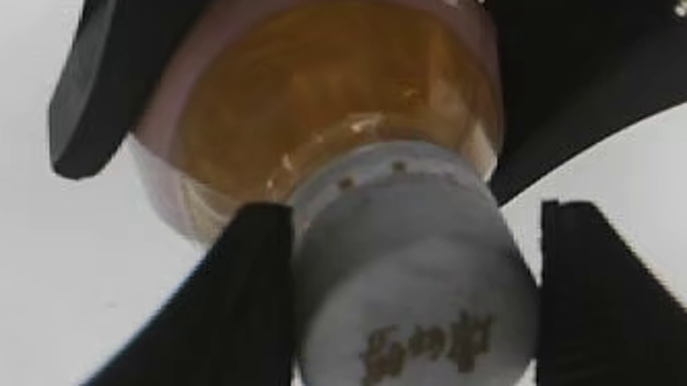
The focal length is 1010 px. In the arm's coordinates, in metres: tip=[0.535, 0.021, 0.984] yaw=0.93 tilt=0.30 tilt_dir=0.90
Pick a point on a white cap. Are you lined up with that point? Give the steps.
White cap: pixel (415, 314)
Where the gripper would land: (420, 284)
Gap right in the image: about -0.003 m
Gap up in the image: about 0.000 m
Image right, in the arm's axes = (cos(yaw), sin(yaw)) = (cos(0.93), sin(0.93)) = (0.598, 0.802)
Image up, in the arm's axes = (-sin(yaw), cos(yaw)) = (-0.802, 0.598)
Move = gap right * image right + gap up * image up = -0.003 * (0.598, 0.802) + 0.000 * (-0.802, 0.598) = (-0.002, -0.002) m
New position = tip + move = (0.535, 0.021) + (-0.002, -0.002) = (0.533, 0.019) m
Distance to move = sqrt((-0.002)^2 + (-0.002)^2) = 0.003 m
Lined up (within 0.02 m)? 0.003 < 0.02, so yes
